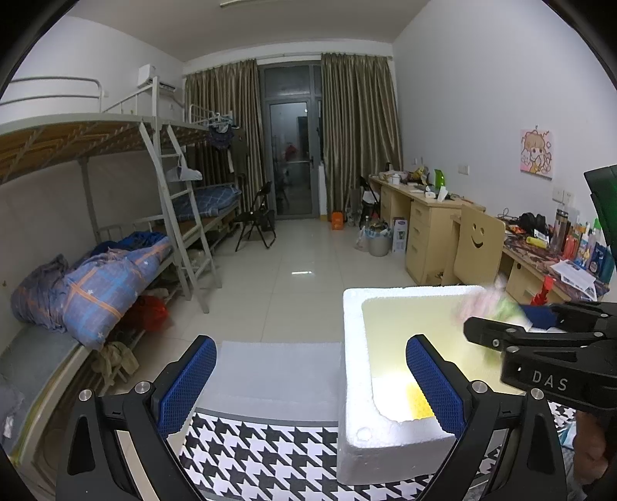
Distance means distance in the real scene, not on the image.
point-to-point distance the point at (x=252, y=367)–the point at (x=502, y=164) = 1917 mm
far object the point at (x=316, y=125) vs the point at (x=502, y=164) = the point at (x=316, y=125)
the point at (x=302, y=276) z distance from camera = 2131 mm
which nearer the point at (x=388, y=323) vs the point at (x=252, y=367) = the point at (x=388, y=323)
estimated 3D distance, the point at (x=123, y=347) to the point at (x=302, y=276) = 1568 mm
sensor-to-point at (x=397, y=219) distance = 2316 mm
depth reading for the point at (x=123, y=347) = 1051 mm
